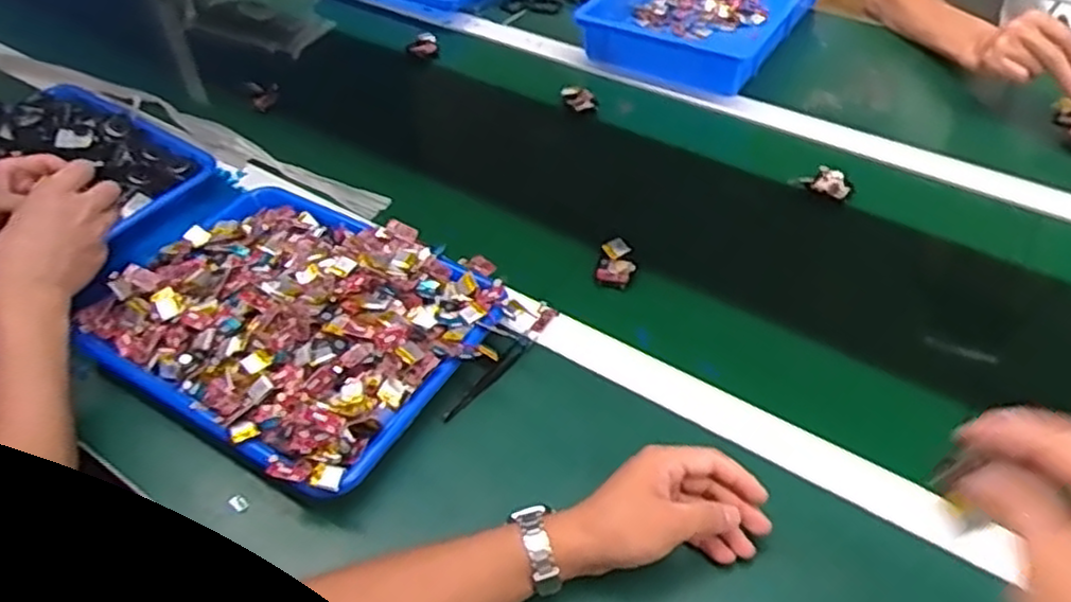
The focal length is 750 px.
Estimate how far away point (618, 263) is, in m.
0.736
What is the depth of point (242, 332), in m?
0.642
